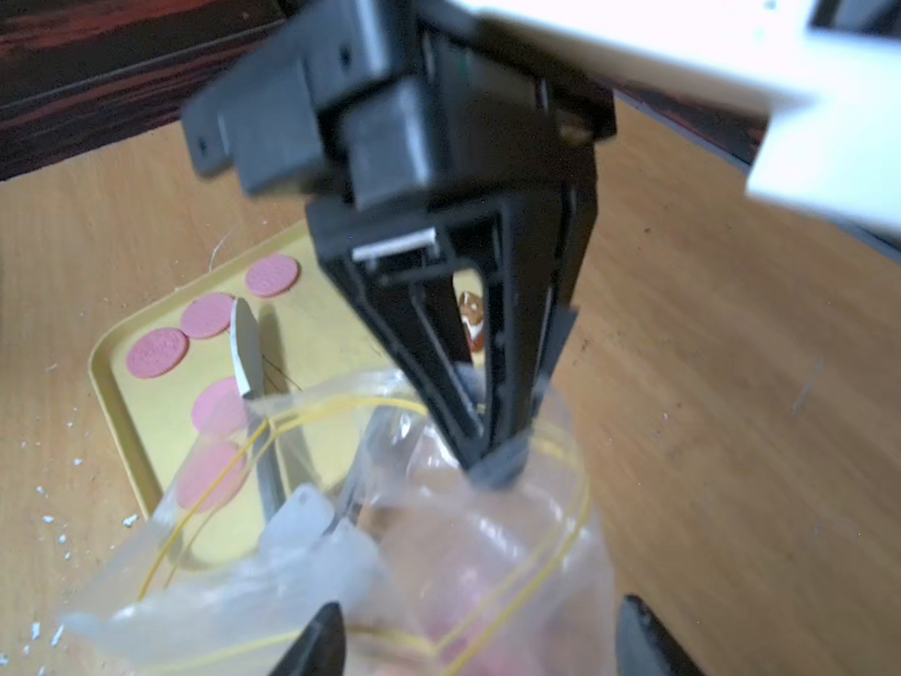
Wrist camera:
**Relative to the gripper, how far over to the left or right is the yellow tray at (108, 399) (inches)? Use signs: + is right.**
-9.9

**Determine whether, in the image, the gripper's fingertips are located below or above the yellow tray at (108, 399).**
Below.

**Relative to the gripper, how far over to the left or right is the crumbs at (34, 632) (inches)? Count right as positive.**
-9.3

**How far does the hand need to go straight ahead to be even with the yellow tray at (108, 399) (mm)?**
210

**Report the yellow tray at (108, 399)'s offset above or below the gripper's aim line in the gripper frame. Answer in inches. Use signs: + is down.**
3.1

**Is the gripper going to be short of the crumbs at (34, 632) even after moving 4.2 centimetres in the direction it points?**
Yes.

